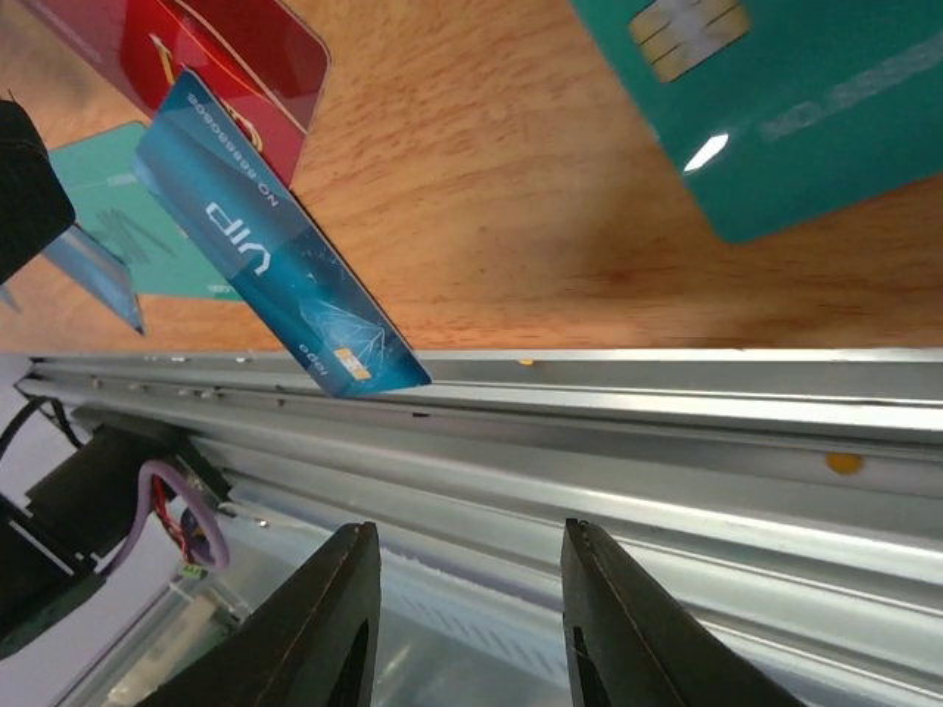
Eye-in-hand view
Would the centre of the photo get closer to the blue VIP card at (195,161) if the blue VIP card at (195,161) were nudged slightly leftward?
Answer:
No
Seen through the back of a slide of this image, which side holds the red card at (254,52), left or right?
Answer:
Right
